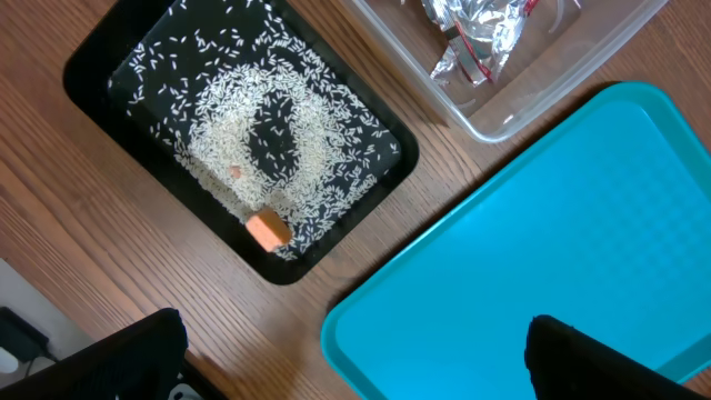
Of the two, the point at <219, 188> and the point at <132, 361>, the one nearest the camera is the point at <132, 361>.
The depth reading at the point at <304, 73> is three hundred thirty-four millimetres.
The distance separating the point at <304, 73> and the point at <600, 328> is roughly four hundred two millimetres.
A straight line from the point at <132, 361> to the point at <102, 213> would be three hundred fifty-one millimetres long.
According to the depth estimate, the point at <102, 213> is three hundred fifty-six millimetres from the camera.
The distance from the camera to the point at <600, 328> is three hundred eighty-two millimetres.
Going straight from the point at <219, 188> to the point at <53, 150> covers one hundred sixty-three millimetres.
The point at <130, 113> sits three hundred forty millimetres from the camera.
